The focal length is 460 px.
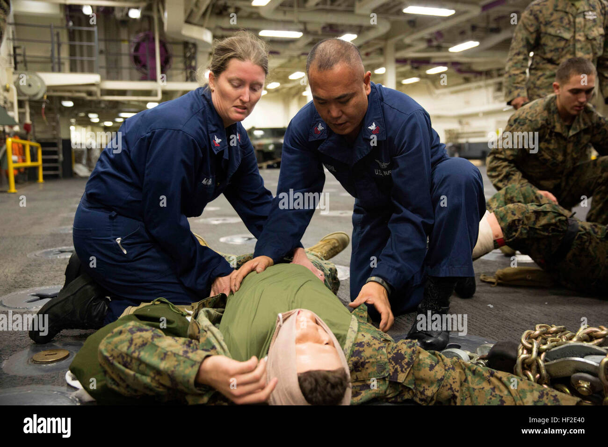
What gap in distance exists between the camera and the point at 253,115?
24.5 meters

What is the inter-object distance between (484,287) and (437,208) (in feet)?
3.51

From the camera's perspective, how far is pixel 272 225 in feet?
6.53

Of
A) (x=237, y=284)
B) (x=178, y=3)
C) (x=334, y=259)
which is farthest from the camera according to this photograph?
(x=178, y=3)

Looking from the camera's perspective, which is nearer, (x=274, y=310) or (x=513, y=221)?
(x=274, y=310)

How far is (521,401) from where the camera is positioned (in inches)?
47.5

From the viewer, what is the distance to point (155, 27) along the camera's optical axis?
37.4 ft

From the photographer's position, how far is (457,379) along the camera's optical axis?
1.28 m

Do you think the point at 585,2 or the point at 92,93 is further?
the point at 92,93

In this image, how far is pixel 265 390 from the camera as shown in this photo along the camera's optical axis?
42.3 inches

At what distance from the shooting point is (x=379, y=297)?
1626 mm

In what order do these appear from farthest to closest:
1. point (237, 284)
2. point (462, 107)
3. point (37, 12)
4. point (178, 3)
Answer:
point (462, 107)
point (37, 12)
point (178, 3)
point (237, 284)

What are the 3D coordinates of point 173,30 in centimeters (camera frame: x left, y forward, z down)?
(293, 1036, -434)

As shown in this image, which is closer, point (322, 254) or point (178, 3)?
point (322, 254)

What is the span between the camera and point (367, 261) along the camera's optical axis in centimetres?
227

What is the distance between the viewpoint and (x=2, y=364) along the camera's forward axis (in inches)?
63.0

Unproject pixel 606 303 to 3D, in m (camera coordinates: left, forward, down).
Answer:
(-1.52, 2.32, 0.40)

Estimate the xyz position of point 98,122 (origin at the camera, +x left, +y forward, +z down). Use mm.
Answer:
(10680, 23984, -5261)

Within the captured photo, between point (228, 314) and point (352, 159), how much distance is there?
0.87m

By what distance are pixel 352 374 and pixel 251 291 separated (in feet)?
1.56

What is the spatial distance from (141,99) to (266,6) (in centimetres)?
439

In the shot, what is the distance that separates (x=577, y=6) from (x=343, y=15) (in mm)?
9056

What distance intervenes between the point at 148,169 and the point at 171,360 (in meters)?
0.89
